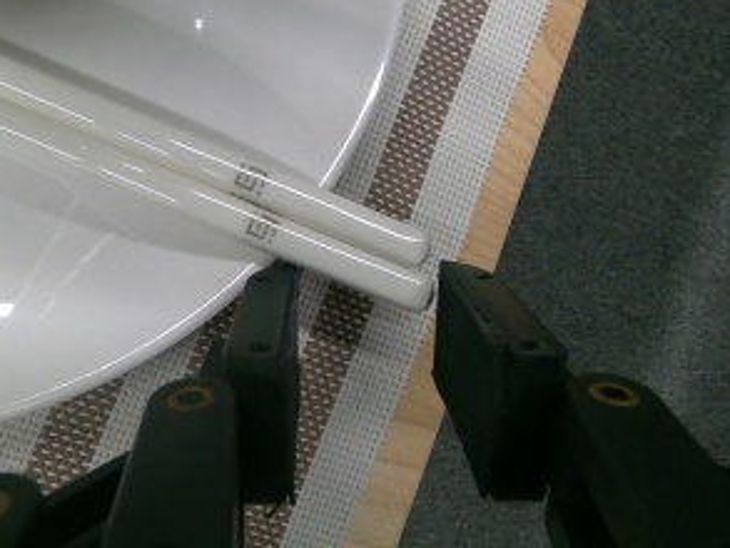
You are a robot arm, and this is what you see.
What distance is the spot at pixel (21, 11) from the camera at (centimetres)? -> 10.1 cm
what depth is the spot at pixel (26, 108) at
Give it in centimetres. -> 7.6 cm
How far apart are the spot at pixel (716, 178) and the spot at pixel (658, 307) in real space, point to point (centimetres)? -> 23.5 cm
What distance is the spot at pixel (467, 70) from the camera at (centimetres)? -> 13.2 cm
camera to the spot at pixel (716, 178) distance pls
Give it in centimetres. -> 92.2 cm
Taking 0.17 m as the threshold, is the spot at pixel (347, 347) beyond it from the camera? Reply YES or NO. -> NO
